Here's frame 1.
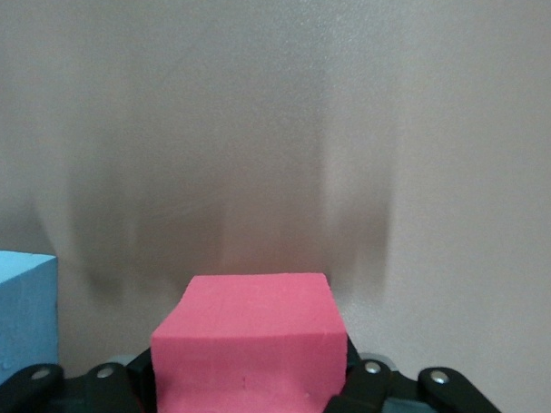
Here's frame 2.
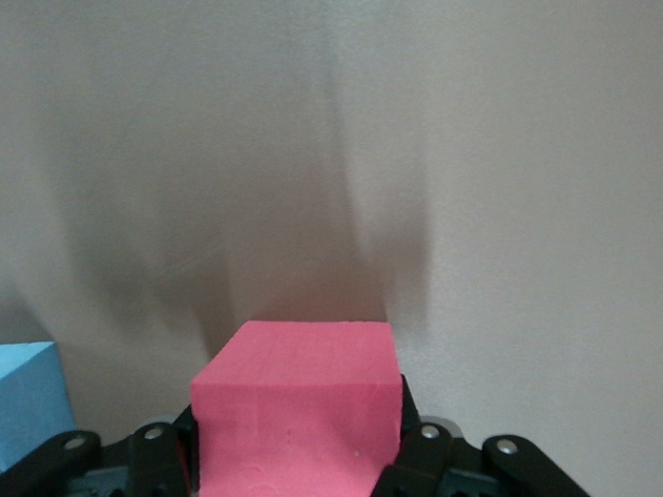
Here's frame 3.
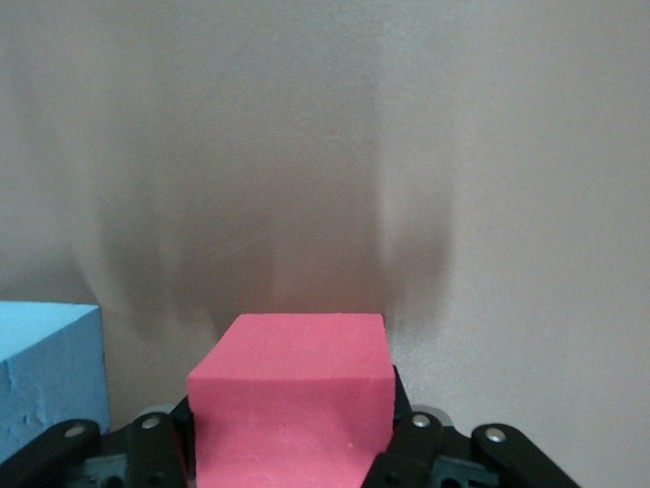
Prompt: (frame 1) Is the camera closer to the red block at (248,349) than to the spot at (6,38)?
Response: Yes

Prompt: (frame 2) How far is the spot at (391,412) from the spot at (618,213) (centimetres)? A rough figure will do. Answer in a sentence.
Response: I'd say 13 cm.

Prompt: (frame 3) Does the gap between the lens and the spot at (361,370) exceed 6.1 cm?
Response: Yes

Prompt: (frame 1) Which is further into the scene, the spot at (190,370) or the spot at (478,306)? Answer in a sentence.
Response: I think the spot at (478,306).

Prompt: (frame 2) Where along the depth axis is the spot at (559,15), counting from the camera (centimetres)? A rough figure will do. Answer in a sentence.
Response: The camera is 15 cm from the spot at (559,15).

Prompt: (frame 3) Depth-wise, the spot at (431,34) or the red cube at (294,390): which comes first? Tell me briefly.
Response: Looks like the red cube at (294,390).

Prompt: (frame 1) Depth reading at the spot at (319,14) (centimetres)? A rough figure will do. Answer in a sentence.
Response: That's 15 cm.

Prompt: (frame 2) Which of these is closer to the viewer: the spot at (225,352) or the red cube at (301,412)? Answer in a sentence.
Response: The red cube at (301,412) is nearer the lens.

